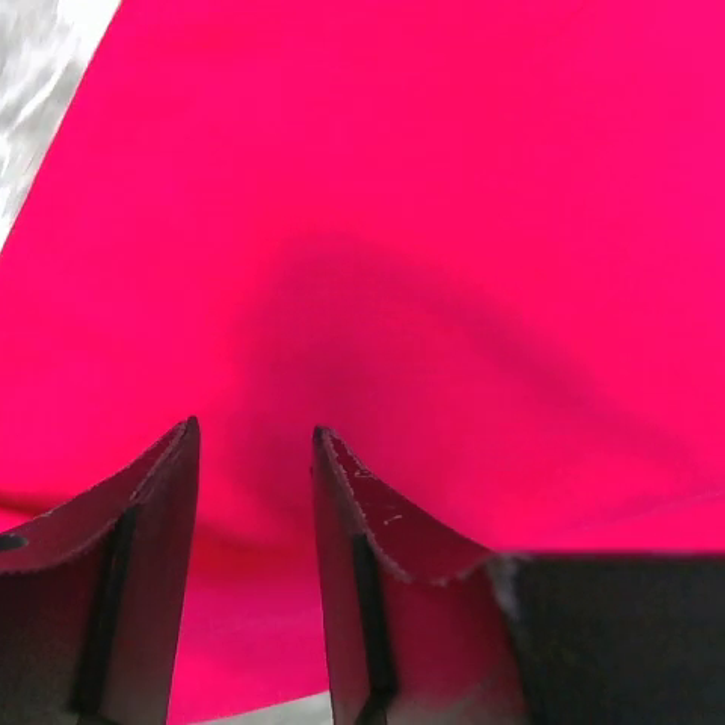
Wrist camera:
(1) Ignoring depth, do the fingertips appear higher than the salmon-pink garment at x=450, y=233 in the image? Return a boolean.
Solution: false
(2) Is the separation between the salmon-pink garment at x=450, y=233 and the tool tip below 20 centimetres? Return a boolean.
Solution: true
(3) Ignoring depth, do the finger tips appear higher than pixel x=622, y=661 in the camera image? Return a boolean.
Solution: true
